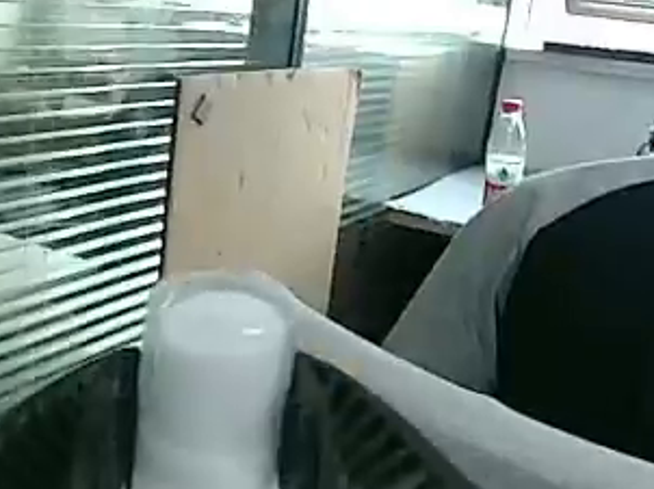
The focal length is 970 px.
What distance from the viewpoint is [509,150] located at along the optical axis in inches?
60.91

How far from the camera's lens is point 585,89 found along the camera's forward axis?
6.412ft

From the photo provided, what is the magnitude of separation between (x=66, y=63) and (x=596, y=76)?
128.6cm

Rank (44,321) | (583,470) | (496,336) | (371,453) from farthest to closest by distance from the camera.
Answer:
(44,321) > (496,336) > (583,470) > (371,453)

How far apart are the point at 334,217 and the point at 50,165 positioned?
450 mm

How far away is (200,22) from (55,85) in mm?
210

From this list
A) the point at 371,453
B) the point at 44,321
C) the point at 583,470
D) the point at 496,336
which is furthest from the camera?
the point at 44,321

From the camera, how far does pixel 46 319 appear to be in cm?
99.2

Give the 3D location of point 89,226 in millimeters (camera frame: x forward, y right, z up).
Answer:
(1013, -250, 19)

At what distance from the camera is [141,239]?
1.077m

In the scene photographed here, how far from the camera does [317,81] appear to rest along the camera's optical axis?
117.5cm

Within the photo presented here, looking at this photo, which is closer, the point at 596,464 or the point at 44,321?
the point at 596,464

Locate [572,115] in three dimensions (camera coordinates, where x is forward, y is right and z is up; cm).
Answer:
(196.3, 48.1, 25.4)

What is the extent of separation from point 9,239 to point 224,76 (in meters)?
0.280

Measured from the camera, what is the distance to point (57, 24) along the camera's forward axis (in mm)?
910

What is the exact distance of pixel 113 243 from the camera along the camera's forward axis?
1045 mm

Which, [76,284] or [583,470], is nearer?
[583,470]

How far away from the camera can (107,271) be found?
1048mm

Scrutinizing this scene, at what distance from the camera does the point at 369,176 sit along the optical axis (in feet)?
4.752

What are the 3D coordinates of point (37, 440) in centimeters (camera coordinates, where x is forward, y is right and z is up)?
(10.9, -3.3, -2.2)

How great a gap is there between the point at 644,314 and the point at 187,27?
594 mm

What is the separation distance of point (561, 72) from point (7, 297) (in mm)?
1340
